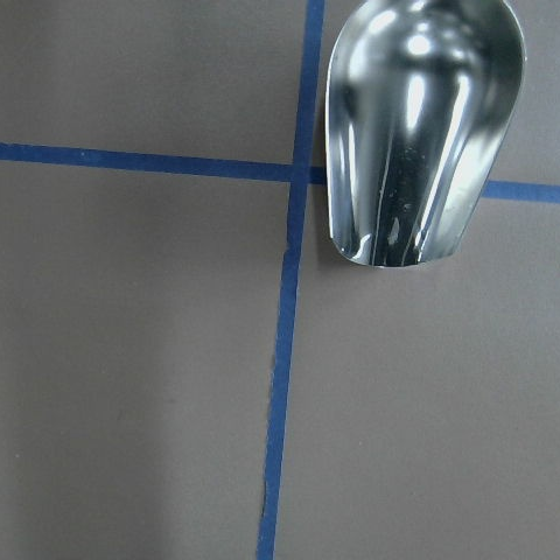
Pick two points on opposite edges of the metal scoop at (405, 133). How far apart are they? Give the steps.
Actual span ~ 9.4 cm
Edges: (324, 133), (505, 133)
Apparent span = 505 - 324 = 181 px
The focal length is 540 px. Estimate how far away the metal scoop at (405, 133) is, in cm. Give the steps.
Distance from the camera = focal length * actual span / apparent span = 540 * 9.4 / 181 = 28.0 cm
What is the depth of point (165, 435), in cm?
32.4
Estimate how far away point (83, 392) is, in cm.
32.4
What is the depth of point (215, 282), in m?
0.320
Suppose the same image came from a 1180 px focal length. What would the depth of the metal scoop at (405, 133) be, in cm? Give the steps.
Distance from the camera = focal length * actual span / apparent span = 1180 * 9.4 / 181 = 61.3 cm
